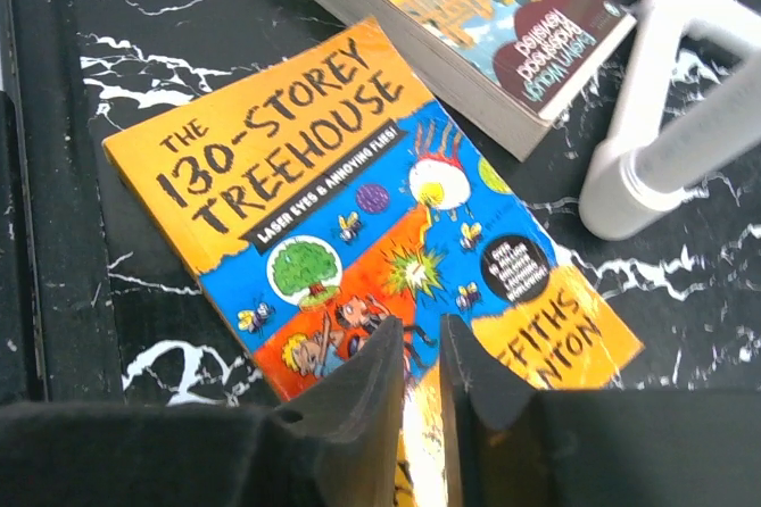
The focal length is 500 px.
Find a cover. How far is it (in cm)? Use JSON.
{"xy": [535, 32], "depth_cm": 27.0}
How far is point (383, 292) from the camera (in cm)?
19.6
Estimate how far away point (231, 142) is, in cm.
20.2
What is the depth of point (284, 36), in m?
0.255
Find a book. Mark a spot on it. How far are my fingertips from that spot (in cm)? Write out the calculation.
Where the fingertips would meet: pixel (421, 325), depth ≈ 14.9 cm
Book: pixel (340, 217), depth ≈ 20.2 cm
Forward = object depth - fingertip depth = 20.2 - 14.9 = 5.3 cm
Right of the fingertips ≈ -3.4 cm
Down from the fingertips ≈ -3.7 cm
Distance = sqrt(forward^2 + right^2 + down^2) = sqrt(5.3^2 + (-3.4)^2 + (-3.7)^2) = 7.3 cm
